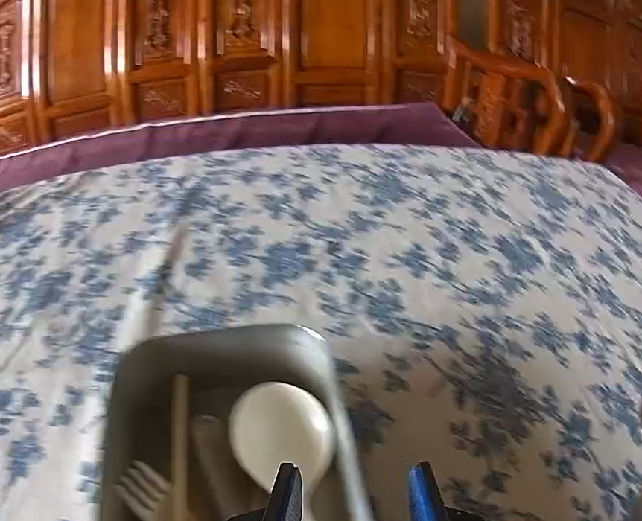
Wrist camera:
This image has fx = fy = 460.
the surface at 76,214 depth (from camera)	491 millimetres
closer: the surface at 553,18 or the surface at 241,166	The surface at 241,166
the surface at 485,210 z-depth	504 millimetres
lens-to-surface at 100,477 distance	173 millimetres
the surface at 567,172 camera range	653 millimetres
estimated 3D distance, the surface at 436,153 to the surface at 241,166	276 millimetres
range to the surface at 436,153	646 millimetres
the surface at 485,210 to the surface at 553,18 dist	1114 millimetres
